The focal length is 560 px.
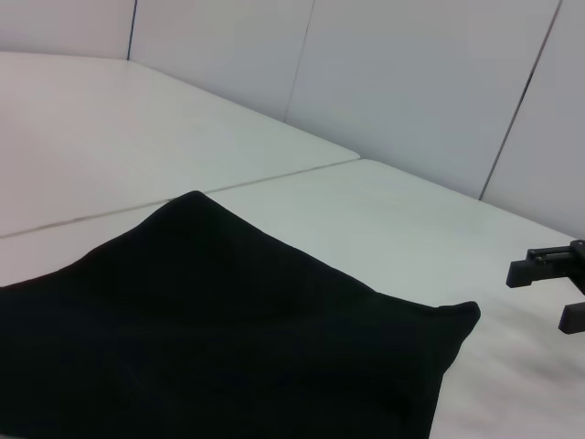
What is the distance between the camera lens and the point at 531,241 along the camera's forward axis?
678mm

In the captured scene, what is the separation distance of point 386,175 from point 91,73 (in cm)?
48.9

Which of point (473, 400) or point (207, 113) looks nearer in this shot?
point (473, 400)

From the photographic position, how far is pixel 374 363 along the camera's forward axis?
342 millimetres

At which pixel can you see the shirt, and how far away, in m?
(210, 338), 0.330 m

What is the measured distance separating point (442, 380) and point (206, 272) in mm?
176

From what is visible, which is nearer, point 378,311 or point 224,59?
point 378,311

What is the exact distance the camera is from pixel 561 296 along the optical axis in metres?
0.544

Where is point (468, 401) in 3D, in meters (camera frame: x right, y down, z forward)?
(0.113, 0.112, 0.350)

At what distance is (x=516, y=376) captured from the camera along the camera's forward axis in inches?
15.40

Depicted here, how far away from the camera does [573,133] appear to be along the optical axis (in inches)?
28.22

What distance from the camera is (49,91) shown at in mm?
744

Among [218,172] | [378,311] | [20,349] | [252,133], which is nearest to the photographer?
[20,349]

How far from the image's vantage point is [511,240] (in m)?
0.663

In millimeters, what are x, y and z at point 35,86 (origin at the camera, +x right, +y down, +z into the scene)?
(-335, -181, 750)

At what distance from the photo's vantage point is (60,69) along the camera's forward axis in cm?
86.3

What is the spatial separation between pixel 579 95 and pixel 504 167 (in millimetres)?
126

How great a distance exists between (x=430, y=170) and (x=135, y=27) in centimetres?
58.9
